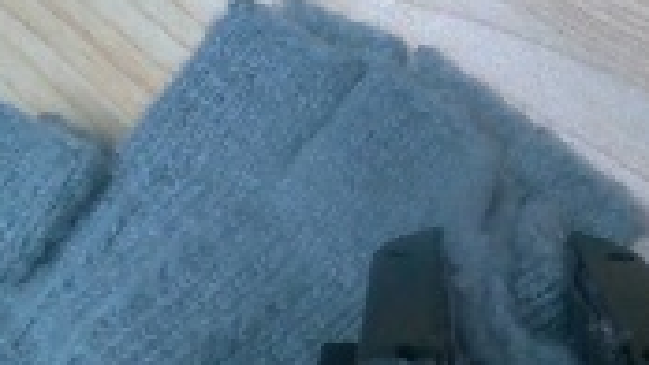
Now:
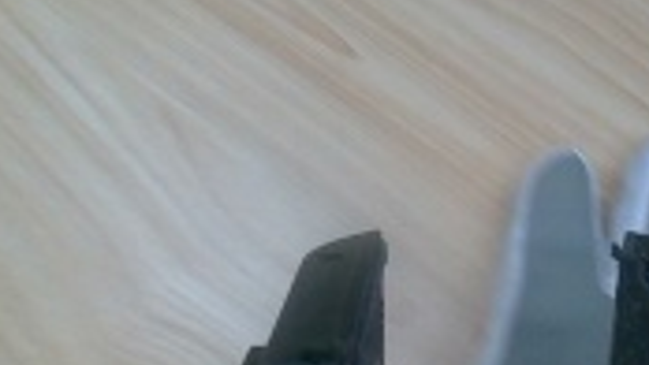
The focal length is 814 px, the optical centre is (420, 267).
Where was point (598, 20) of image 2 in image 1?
out of view
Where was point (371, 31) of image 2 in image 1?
out of view
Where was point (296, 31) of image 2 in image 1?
out of view
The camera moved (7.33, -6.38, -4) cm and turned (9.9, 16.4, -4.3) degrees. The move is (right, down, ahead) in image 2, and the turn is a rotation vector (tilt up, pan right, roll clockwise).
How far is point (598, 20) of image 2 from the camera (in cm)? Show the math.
Same point in image 1: out of view, so can't triangulate
Depth ≈ 28.5 cm
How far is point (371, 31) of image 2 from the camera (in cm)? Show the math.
Same point in image 1: out of view, so can't triangulate
Depth ≈ 26.8 cm
